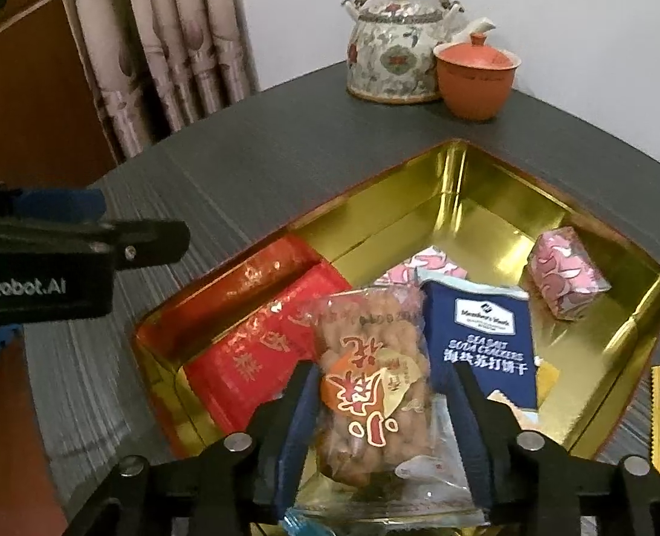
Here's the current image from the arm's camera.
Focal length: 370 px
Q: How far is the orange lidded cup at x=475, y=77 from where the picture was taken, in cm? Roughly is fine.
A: Around 30cm.
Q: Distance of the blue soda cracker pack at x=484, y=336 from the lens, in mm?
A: Around 150mm.
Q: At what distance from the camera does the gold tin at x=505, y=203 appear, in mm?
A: Around 231mm.
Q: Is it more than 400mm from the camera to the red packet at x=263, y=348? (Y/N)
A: N.
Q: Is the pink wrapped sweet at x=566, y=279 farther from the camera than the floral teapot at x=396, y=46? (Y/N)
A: N.
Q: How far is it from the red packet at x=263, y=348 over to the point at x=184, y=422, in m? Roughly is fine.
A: Around 0.06m.
